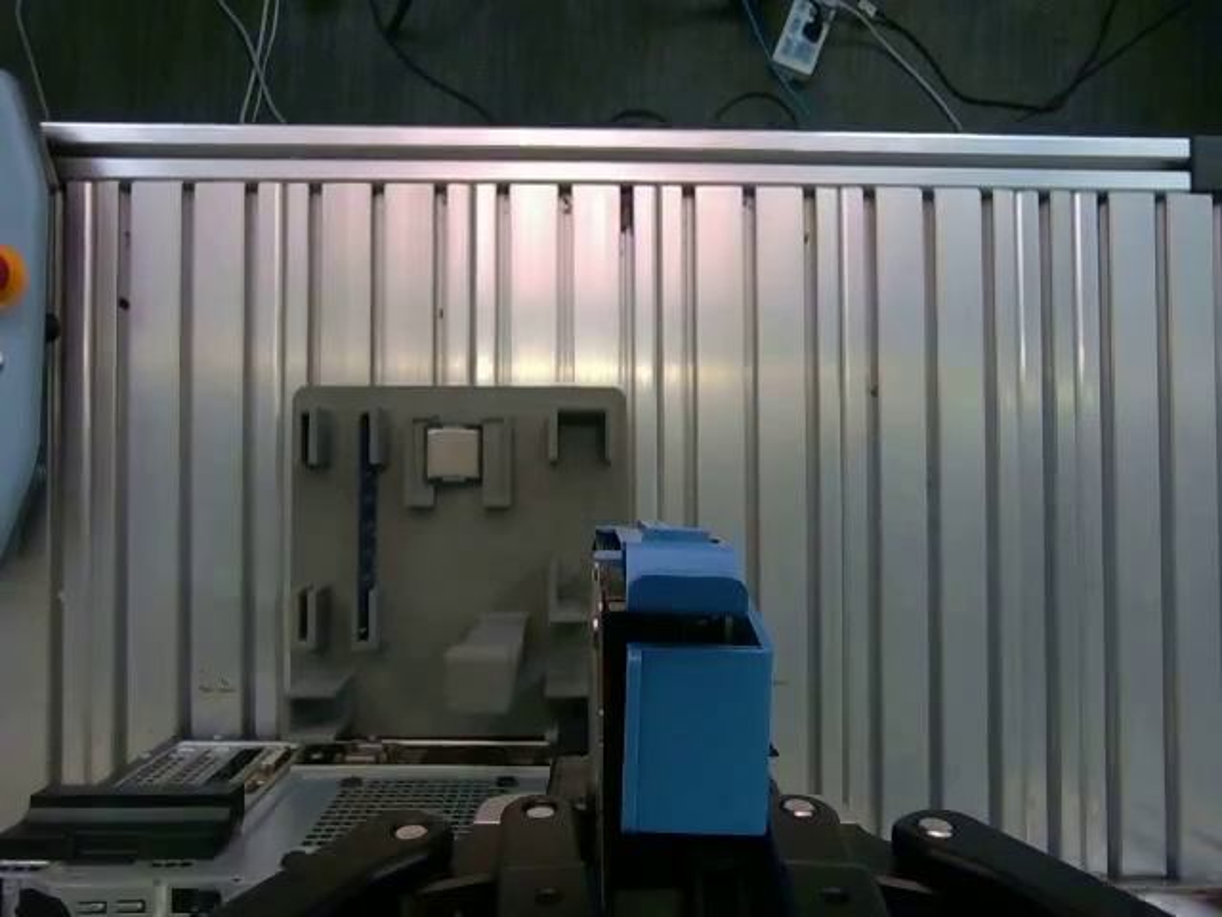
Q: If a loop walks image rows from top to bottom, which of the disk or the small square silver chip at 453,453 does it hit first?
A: the small square silver chip
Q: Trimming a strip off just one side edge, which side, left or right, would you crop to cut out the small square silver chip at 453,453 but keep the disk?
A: left
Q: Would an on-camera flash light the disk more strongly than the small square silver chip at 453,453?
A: yes
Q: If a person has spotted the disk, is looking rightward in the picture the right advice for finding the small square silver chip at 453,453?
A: no
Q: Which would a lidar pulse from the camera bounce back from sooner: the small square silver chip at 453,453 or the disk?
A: the disk
